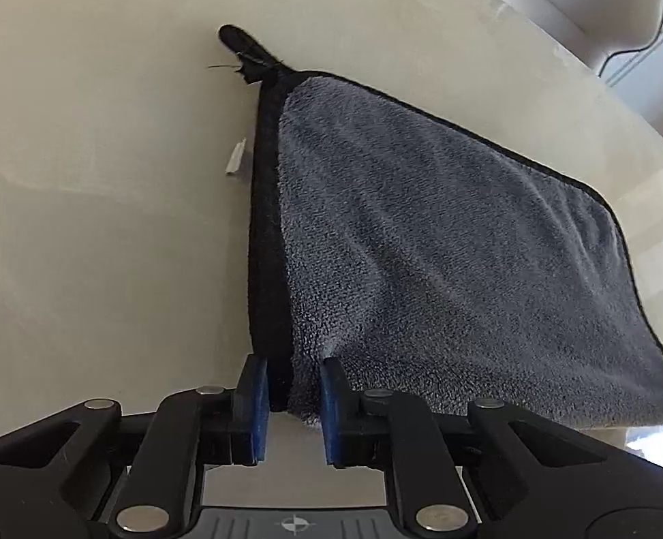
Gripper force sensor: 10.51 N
Compare the depth of the spot at pixel column 59, row 64 and the spot at pixel column 238, row 98. Which is farther?
The spot at pixel column 238, row 98.
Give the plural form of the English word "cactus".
The plural of "cactus" is "cacti" or "cactuses".
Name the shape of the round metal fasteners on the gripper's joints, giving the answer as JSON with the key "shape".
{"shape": "circle"}
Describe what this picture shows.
A black robotic gripper with blue-edged fingertips is at the edge of a dark grey cloth with black trim, which lies on a pale, glossy surface.
What's the distance to the spot at pixel column 644, row 433 from the camera position?
26.8 cm.
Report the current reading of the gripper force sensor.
The gripper force sensor reads 10.51 N.
